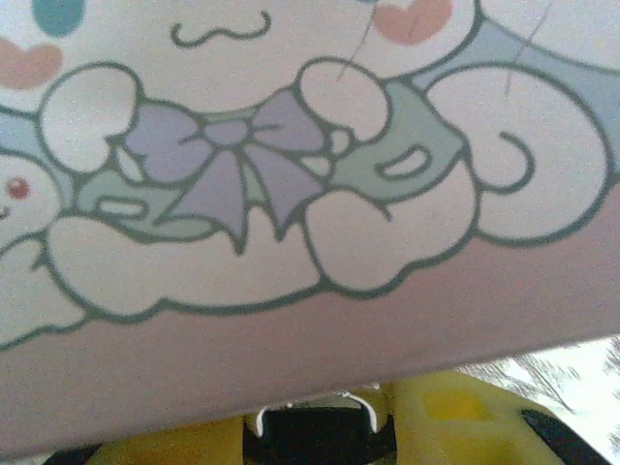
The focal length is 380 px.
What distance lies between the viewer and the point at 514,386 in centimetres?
10.8

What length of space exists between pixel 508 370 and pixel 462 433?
2.50 inches

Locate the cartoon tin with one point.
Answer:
(310, 194)

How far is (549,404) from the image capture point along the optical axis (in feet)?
0.354

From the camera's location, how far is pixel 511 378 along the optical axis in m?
0.109

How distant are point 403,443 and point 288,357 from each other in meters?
0.036

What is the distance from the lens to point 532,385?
0.357ft

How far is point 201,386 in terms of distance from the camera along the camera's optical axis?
0.104ft

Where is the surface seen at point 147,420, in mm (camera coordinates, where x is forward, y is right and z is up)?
(32, -14, -16)

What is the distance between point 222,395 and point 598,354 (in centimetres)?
12.4

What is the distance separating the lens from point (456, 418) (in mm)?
62

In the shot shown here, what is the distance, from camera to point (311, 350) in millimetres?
32

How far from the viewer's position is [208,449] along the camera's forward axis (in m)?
0.058

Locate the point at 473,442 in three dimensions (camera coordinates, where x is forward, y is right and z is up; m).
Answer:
(0.055, 0.023, -0.031)

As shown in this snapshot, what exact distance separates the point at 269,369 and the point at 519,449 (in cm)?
4.3
